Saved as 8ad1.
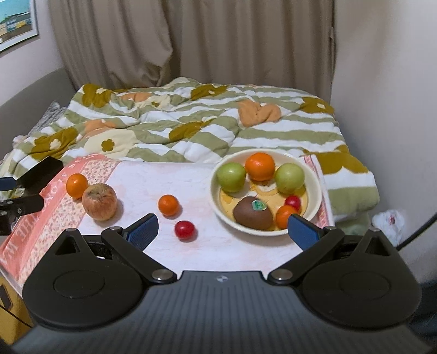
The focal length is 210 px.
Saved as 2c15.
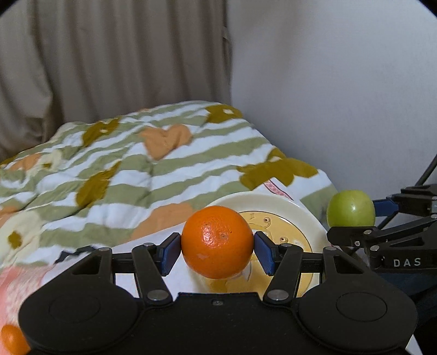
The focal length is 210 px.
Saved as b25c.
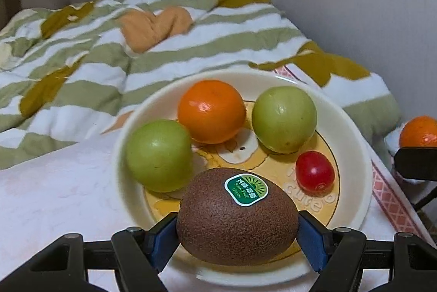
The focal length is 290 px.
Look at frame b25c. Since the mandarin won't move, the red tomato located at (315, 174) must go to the left in the image to meet it.
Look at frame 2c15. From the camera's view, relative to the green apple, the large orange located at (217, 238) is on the left.
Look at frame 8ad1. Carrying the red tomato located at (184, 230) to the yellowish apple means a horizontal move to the left in the frame.
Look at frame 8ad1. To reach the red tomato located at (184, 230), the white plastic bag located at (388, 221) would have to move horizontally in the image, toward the left.
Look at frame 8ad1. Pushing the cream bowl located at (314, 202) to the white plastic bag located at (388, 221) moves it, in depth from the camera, farther
